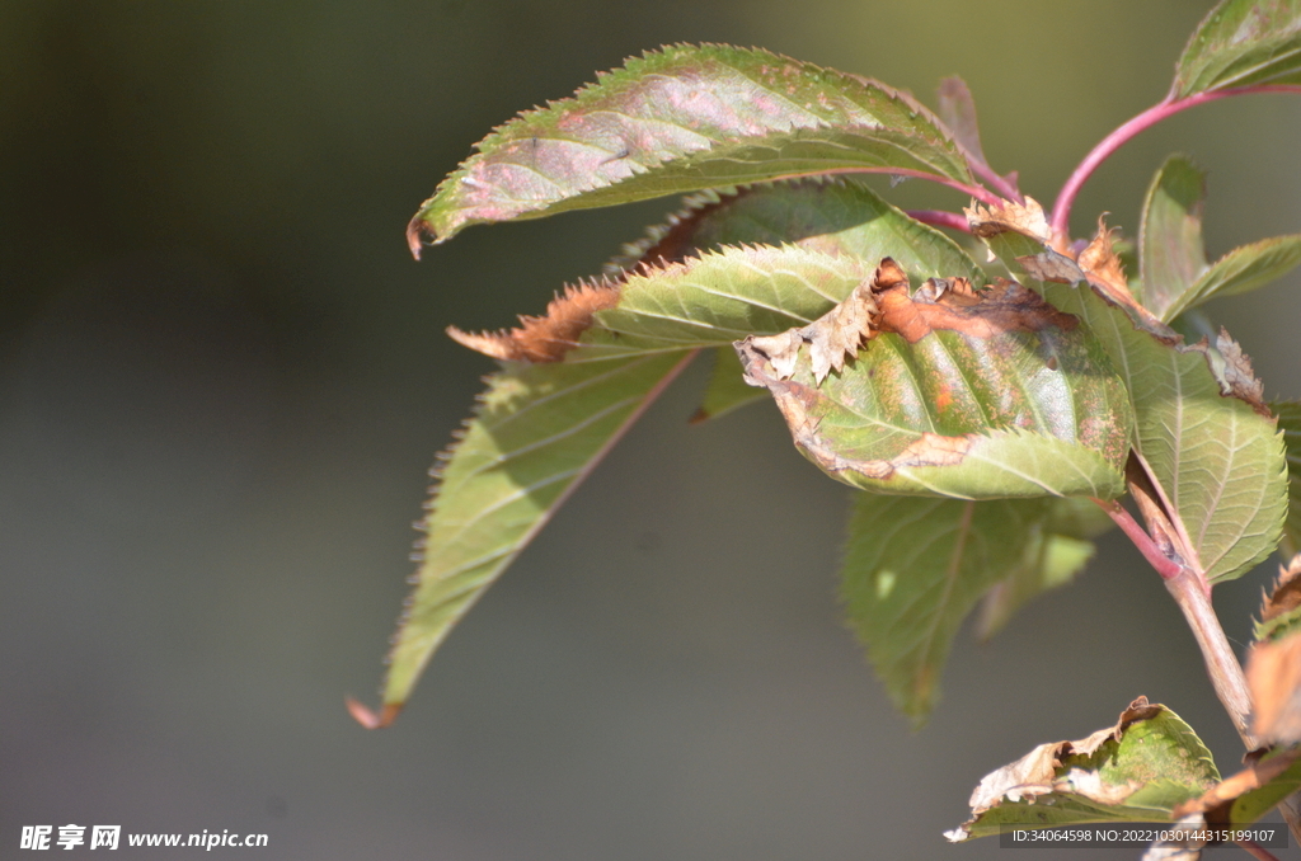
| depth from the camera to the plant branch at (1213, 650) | 12.7 cm |
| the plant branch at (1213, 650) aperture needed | 0.3 cm |
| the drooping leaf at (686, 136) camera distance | 13.7 cm |
